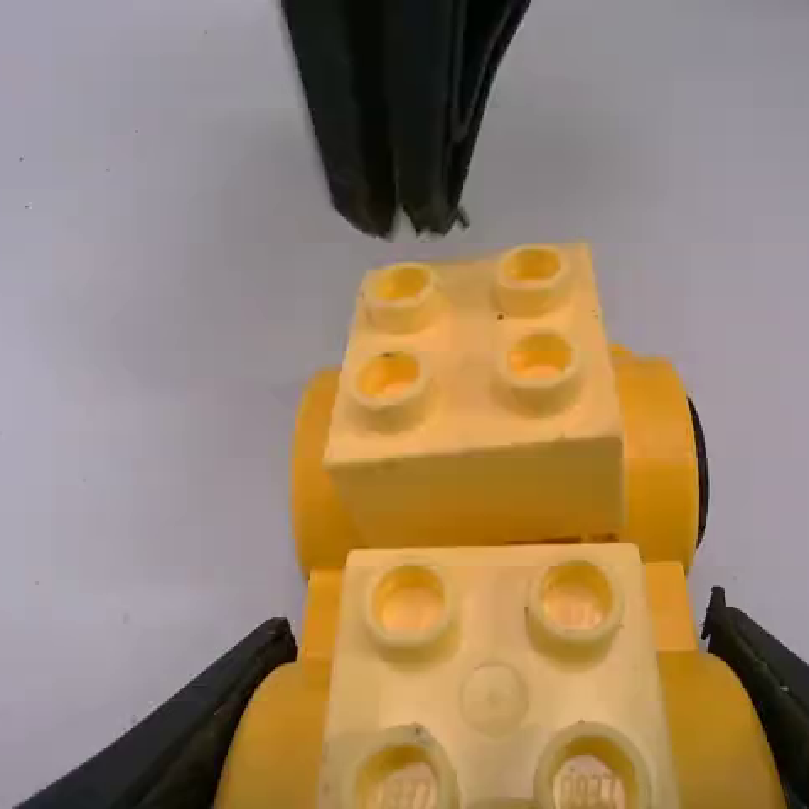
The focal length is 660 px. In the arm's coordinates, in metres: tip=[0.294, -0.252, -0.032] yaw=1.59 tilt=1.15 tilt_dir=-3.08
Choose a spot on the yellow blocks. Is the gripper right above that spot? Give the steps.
Yellow blocks: pixel (476, 489)
Where the gripper would land: (501, 649)
Gap right in the image ≈ 0.000 m
Gap up in the image ≈ 0.005 m
Image right, in the arm's axes = (cos(yaw), sin(yaw)) = (cos(1.59), sin(1.59)) = (-0.019, 1.000)
Image up, in the arm's axes = (-sin(yaw), cos(yaw)) = (-1.000, -0.019)
Move = gap right · image right + gap up · image up = 0.000 · (-0.019, 1.000) + 0.005 · (-1.000, -0.019) = (-0.005, 0.000) m
Goal = tip + move = (0.294, -0.252) + (-0.005, 0.000) = (0.289, -0.252) m
Distance to move = √((-0.005)² + 0.000²) = 0.005 m
Lined up (within 0.02 m)? 0.005 < 0.02, so yes
